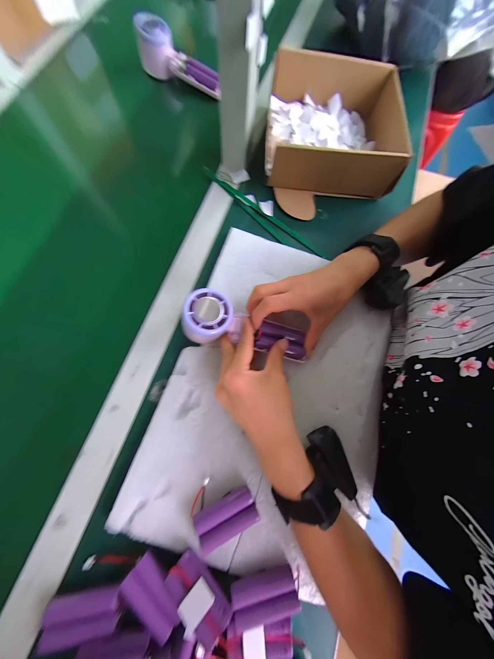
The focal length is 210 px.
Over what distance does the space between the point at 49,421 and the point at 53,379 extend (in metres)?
0.09

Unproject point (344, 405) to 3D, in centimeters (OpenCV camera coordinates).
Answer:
(12.4, 9.7, 27.3)

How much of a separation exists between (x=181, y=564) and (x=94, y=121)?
0.86 metres

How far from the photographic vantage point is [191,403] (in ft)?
0.88

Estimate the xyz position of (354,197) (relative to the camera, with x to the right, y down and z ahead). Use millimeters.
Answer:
(187, -231, 374)

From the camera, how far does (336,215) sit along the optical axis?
0.37 metres

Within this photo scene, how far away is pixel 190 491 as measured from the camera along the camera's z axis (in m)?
0.24

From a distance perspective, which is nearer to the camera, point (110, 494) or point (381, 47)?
point (110, 494)

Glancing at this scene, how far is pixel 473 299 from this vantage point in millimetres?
199

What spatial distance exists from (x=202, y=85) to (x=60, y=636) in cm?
77.4

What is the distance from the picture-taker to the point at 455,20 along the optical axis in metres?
0.36

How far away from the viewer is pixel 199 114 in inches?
17.88

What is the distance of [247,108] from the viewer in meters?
0.30

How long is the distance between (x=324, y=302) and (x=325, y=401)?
0.419ft

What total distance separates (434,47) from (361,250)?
524mm

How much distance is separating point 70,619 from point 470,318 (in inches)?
18.64

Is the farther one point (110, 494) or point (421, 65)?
point (421, 65)

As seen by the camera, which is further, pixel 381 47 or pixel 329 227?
pixel 381 47

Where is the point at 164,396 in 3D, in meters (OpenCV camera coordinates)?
(-0.105, 0.085, 0.272)

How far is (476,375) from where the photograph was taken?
0.567ft

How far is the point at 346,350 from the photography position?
0.936 feet

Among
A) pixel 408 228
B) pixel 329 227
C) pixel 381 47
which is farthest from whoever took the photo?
pixel 381 47

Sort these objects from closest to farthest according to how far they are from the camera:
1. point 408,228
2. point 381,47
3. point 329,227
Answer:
point 408,228 → point 329,227 → point 381,47
